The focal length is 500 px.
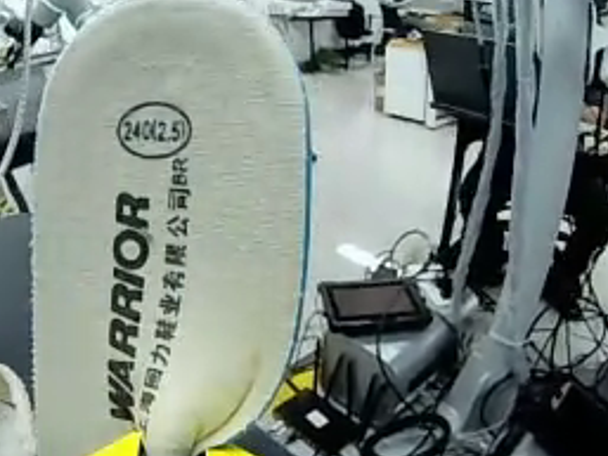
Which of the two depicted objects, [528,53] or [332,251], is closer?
[528,53]

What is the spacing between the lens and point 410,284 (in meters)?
1.315

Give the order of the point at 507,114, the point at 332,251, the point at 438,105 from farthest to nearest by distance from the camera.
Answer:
the point at 332,251, the point at 438,105, the point at 507,114

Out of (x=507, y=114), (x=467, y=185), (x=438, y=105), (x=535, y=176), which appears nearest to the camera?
(x=535, y=176)

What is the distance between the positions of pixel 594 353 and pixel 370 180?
2.005 meters

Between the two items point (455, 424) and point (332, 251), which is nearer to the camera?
point (455, 424)

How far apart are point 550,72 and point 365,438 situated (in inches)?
35.43

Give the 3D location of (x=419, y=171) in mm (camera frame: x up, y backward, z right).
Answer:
(362, -3147, 753)

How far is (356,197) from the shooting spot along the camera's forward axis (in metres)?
2.735

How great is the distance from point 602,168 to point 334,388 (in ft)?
2.928

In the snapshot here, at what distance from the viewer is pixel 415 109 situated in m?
4.059

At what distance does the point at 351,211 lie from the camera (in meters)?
2.578

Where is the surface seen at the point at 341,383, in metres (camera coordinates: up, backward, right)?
(-0.383, -1.207, 0.105)

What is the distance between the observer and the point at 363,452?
1100mm

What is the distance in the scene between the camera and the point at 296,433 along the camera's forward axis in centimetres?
115.7

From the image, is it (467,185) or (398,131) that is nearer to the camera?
(467,185)

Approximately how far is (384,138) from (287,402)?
281.4cm

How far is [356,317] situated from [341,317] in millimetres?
35

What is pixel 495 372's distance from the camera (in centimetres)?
106.3

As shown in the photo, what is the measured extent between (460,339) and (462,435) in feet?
0.853

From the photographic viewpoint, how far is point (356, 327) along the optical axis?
116.3cm

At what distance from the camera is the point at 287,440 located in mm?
1144

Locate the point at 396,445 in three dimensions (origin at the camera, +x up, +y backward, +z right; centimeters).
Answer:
(-51.5, -112.7, 24.7)
